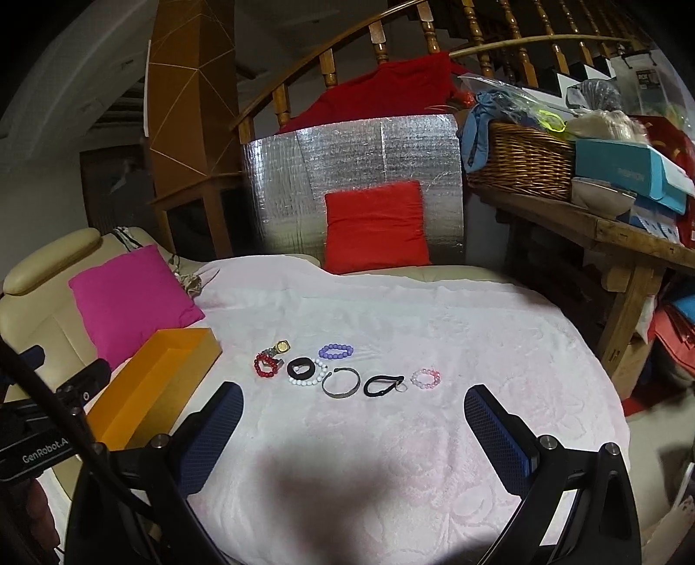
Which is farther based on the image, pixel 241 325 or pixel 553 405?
pixel 241 325

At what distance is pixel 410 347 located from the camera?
481mm

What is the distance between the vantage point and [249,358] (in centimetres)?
51.7

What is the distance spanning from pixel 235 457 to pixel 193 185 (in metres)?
1.128

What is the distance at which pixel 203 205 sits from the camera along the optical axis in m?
1.015

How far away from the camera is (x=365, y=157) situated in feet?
3.346

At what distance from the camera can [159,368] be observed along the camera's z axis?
50.1cm

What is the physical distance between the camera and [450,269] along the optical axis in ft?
2.810

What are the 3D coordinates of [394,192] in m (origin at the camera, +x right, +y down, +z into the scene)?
(0.177, -0.472, 1.033)

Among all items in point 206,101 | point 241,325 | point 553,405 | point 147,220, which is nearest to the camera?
point 553,405

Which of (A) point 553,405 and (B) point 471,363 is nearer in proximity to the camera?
(A) point 553,405

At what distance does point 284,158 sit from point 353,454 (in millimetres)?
1193

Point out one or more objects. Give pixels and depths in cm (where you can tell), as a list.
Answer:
- grey metal bangle (342, 382)
- white bead bracelet (317, 379)
- wicker basket (525, 161): 55.2 cm
- silver foil panel (348, 156): 102.8 cm
- gold watch (279, 347): 53.4 cm
- pink bead bracelet (425, 378)

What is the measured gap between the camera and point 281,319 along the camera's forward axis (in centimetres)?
64.9

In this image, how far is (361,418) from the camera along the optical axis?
1.155 feet

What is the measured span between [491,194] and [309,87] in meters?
1.500

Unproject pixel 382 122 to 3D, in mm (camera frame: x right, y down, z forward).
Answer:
(127, -767, 924)

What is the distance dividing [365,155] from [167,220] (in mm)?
1010
